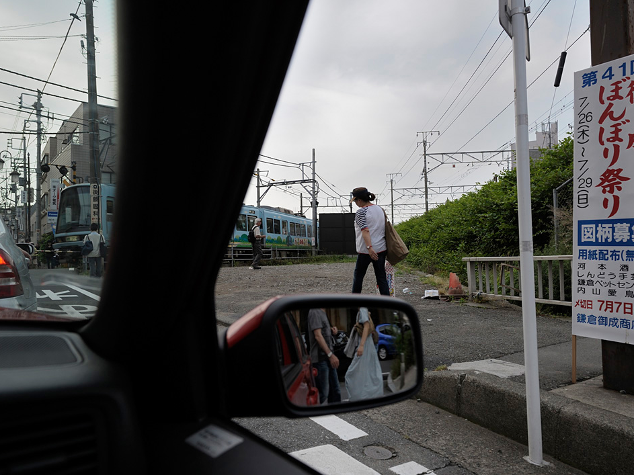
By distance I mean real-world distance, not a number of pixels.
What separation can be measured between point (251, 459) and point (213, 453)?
0.09m

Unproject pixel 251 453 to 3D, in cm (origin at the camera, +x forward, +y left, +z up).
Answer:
(112, 16, -53)

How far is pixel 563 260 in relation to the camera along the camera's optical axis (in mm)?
6896

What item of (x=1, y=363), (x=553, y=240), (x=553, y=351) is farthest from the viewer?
(x=553, y=240)

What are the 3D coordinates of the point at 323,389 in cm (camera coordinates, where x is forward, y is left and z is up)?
(117, -2, -39)

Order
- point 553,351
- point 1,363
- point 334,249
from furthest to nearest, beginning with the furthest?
point 334,249, point 553,351, point 1,363

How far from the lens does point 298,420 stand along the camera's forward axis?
3631 millimetres

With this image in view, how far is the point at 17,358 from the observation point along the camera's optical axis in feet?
3.59

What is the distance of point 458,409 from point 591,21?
3.21 metres

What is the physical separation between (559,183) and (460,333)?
772 centimetres

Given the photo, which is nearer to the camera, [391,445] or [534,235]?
[391,445]

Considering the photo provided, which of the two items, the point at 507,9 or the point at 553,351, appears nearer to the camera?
the point at 507,9

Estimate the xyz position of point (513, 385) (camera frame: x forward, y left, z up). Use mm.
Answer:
(3298, -1438, -1079)

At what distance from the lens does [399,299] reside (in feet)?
4.68

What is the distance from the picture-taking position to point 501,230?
12365 millimetres

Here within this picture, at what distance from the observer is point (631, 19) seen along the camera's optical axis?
3.38m

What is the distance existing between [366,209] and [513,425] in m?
3.72

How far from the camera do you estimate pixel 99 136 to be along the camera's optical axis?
1.08m

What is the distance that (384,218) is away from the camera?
6.43 m

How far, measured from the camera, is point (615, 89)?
10.8 ft

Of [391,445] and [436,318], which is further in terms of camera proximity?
[436,318]

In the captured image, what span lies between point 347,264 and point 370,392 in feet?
68.7

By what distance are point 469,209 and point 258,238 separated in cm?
723
